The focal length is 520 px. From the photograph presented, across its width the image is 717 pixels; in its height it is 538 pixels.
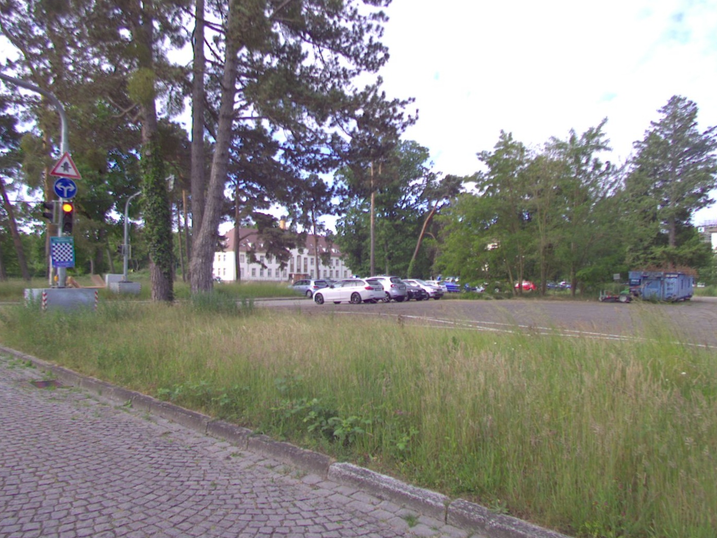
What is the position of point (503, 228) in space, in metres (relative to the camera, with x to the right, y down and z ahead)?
(10.12, -2.75, 36.28)

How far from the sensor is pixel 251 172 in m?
21.7

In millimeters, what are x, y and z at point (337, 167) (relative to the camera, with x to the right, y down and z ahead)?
(-878, -4052, 21323)

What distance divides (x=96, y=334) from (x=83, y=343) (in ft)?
1.22

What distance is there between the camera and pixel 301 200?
74.1 feet

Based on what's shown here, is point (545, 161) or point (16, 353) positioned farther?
point (545, 161)

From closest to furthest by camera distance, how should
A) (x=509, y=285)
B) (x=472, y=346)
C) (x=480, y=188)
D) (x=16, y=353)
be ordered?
(x=472, y=346), (x=16, y=353), (x=480, y=188), (x=509, y=285)

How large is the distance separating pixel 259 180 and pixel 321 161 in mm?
2876

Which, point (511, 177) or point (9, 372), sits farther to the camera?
point (511, 177)

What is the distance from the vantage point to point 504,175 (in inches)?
1255

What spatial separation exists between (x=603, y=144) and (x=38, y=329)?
29934 mm

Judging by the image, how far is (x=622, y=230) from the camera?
28.2m

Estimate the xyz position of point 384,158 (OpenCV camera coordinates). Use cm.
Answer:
(110, -453, 2171)

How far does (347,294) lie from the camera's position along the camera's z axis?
95.6 feet

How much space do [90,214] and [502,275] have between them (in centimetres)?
3310

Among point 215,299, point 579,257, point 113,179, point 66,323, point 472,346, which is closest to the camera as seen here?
point 472,346

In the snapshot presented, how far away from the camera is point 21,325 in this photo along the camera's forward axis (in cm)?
1117

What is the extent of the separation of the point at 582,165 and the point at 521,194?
367 centimetres

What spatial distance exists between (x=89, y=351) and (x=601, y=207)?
1056 inches

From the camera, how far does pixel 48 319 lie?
10.9 meters

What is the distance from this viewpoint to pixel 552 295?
34.3 metres

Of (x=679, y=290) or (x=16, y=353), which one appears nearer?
(x=16, y=353)

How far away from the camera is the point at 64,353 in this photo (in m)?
8.97
